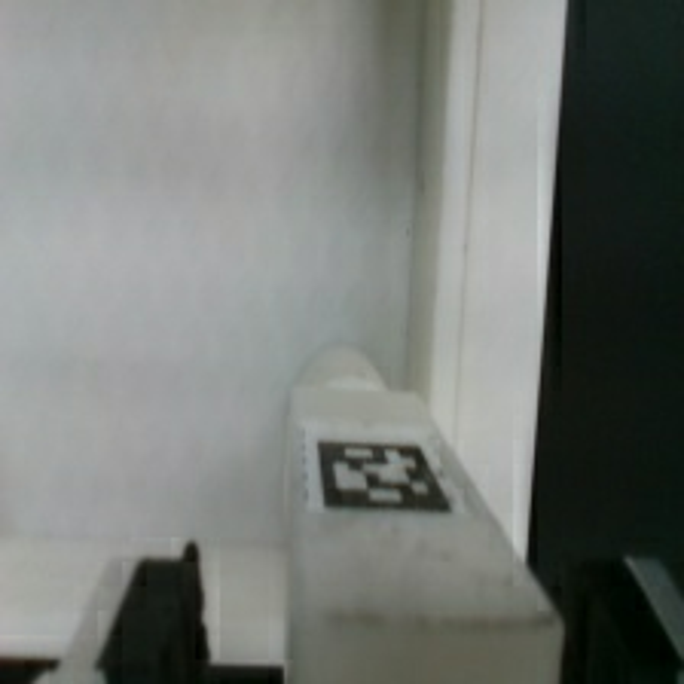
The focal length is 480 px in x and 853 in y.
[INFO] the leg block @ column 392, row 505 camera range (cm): 7.4
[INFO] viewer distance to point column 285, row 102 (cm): 13.7
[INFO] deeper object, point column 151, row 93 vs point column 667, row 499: point column 667, row 499
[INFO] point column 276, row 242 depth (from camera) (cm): 14.0
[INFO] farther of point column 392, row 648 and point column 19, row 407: point column 19, row 407
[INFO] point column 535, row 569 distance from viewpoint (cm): 15.8
